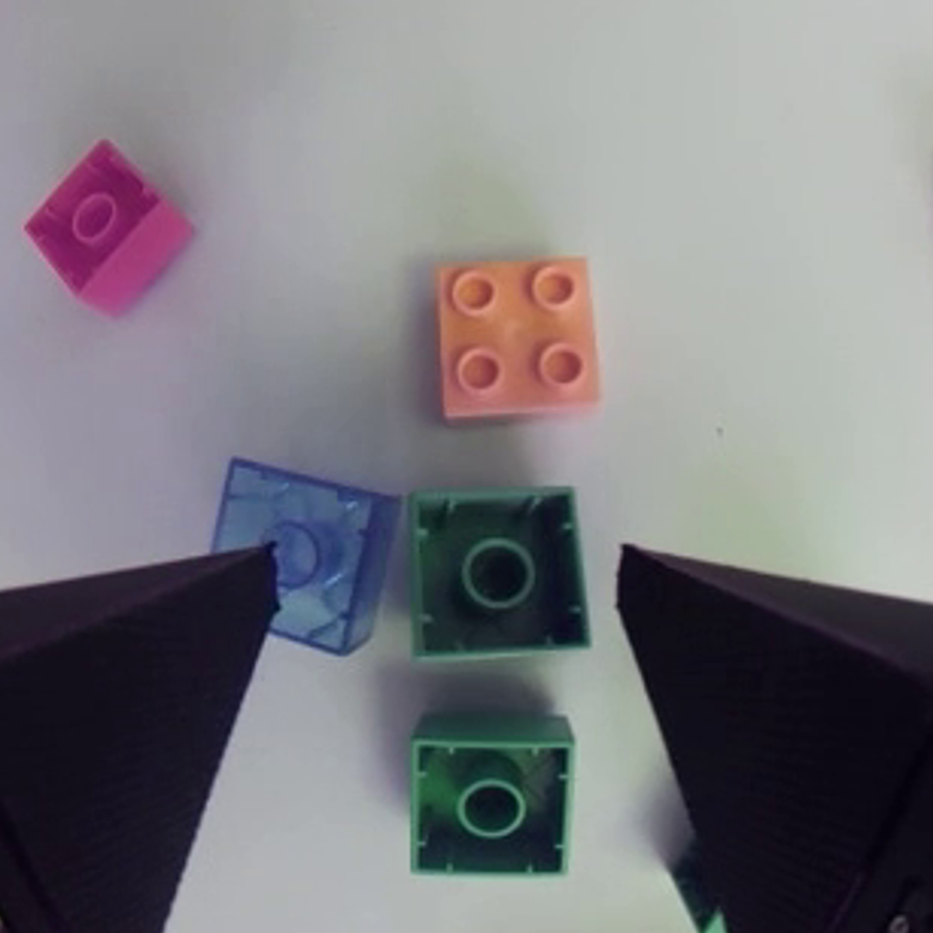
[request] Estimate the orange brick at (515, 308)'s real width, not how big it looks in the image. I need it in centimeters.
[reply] 3.0 centimeters wide.
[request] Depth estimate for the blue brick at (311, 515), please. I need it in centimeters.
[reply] Maybe 13.1 centimeters.
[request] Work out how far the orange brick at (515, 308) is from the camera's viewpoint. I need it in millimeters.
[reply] About 137 millimeters from the camera.
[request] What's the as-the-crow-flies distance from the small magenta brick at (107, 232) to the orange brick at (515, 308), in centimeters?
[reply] ~9.5 centimeters
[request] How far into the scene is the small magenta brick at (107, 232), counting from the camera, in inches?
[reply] 5.7 inches from the camera.
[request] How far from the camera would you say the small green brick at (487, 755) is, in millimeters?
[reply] Roughly 123 millimeters from the viewpoint.
